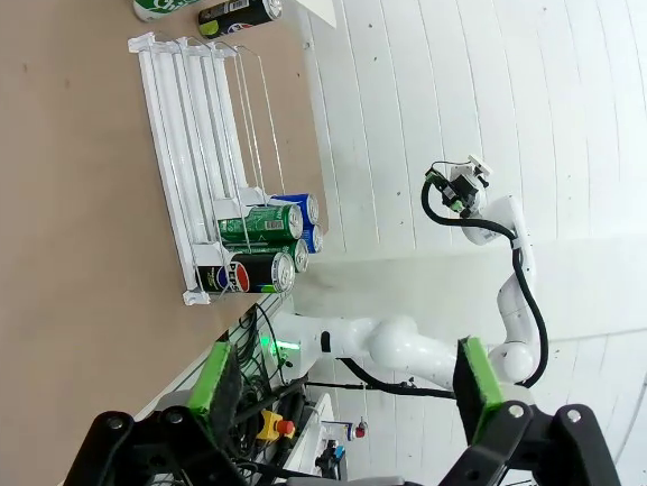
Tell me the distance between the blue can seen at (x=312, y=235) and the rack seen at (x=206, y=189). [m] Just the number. 0.184
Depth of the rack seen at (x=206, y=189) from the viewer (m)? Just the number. 0.621
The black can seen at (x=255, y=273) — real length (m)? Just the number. 0.137
